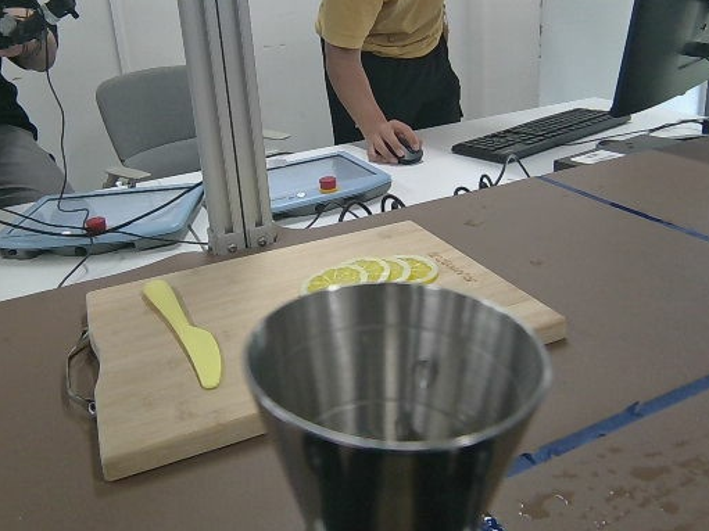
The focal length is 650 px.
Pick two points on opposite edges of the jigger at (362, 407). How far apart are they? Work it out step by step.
Real size ≈ 4.1 cm
Edge pixels: (260, 407), (534, 407)
Size in pixels = 534 - 260 = 274 px
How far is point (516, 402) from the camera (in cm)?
11.6
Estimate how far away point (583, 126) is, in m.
1.403
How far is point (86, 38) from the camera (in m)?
2.329
